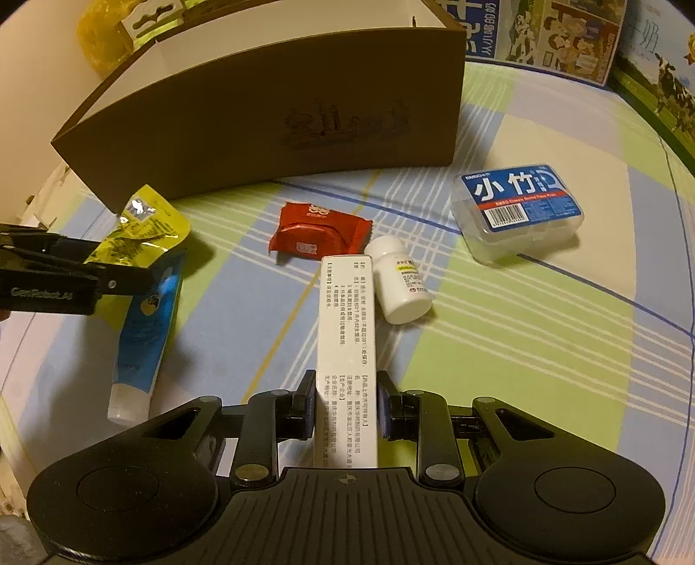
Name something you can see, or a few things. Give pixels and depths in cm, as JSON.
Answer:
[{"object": "blue label", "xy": [517, 213], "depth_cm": 17.6}, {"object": "blue tube", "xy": [147, 330], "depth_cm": 19.4}, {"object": "small white bottle", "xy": [400, 283], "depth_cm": 17.3}, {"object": "red wrapped snack", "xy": [319, 235], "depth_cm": 20.4}, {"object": "long white medicine carton", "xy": [348, 339], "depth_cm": 13.2}]

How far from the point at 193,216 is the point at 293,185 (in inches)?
3.66

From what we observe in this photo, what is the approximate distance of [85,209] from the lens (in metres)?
0.302

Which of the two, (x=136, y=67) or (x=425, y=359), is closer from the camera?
(x=425, y=359)

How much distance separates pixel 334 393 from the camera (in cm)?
12.3

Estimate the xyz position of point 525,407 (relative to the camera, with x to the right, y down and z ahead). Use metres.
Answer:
(0.101, 0.061, 0.157)

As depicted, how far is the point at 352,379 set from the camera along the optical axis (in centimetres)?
12.5

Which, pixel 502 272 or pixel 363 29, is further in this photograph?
pixel 502 272

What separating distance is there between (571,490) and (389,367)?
0.452 feet

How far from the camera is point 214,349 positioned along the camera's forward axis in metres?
0.198

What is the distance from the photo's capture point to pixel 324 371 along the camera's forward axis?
127 mm

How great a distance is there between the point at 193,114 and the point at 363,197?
0.143 metres

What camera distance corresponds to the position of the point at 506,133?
0.830ft

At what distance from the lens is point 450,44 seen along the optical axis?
0.141m

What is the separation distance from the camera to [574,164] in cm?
22.8

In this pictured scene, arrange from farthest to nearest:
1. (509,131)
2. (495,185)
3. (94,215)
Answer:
(94,215)
(509,131)
(495,185)

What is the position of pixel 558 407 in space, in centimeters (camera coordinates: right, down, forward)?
(12.3, 6.3, 15.3)

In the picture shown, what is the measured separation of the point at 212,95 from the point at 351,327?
0.180 meters
